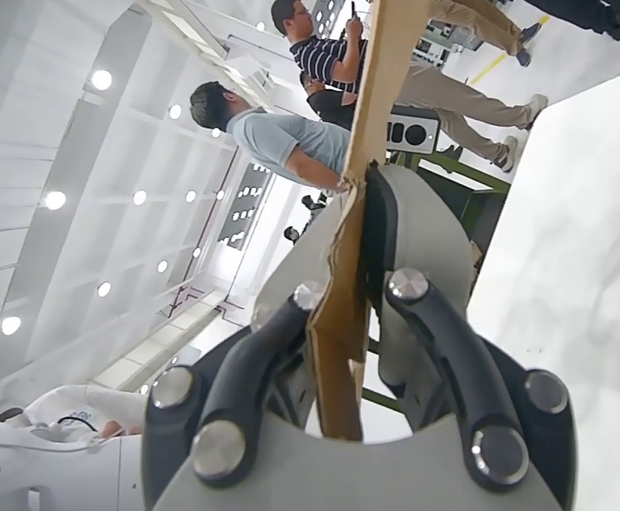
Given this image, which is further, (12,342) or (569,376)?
(12,342)

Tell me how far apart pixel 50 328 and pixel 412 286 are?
19.094ft

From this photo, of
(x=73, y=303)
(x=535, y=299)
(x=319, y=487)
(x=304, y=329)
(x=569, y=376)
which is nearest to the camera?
(x=319, y=487)

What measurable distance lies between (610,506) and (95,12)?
195.25 inches

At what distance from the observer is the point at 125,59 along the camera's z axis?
4.22m

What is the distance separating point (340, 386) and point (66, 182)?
518.5 centimetres

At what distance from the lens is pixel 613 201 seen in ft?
1.07

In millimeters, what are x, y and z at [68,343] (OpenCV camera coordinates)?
(-2970, 1060, 5251)

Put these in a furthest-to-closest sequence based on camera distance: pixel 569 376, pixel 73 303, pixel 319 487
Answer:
pixel 73 303 → pixel 569 376 → pixel 319 487

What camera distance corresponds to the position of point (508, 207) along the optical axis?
562 mm

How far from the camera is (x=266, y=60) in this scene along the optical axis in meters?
4.89

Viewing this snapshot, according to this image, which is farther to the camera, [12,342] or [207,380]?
[12,342]

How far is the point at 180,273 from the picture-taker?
22.759ft

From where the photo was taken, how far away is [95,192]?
15.505 feet

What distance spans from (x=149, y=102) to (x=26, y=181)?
1.65 metres

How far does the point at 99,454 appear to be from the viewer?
48.7 cm

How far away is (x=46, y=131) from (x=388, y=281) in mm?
4821

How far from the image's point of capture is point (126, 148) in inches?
190.20

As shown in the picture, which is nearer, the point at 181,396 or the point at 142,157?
the point at 181,396

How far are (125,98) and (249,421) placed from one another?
5.24 metres

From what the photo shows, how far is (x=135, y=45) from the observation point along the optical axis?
4.21 m

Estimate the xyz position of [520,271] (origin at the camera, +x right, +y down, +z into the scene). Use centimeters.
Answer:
(28.0, 2.5, 47.4)

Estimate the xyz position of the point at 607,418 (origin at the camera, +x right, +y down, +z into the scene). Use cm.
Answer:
(24.0, 13.8, 28.4)
